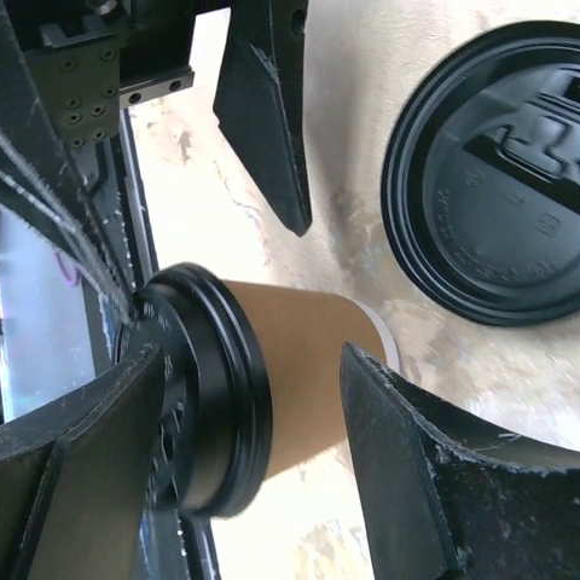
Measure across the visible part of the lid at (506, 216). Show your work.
Real size ≈ 9.1 cm
Endpoints: (506, 27), (506, 324)
Size in the image = 324 − 27 = 297 px
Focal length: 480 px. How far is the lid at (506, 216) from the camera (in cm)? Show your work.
Distance = focal length × real size / size in the image = 480 × 9.1 / 297 = 14.7 cm
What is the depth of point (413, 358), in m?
0.20
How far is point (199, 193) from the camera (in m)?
0.33
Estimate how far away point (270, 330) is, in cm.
15.8
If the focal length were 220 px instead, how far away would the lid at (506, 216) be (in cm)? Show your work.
Distance = focal length × real size / size in the image = 220 × 9.1 / 297 = 6.7 cm
